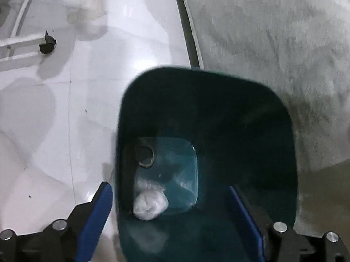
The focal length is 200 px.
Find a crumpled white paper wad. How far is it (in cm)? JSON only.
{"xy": [149, 205], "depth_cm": 40.1}
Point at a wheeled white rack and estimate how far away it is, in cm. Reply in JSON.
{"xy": [18, 43], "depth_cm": 36.4}
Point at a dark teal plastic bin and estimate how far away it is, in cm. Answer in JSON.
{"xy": [274, 128], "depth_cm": 25.6}
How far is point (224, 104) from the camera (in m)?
0.291
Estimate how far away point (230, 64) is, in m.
0.338
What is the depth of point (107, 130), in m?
0.450
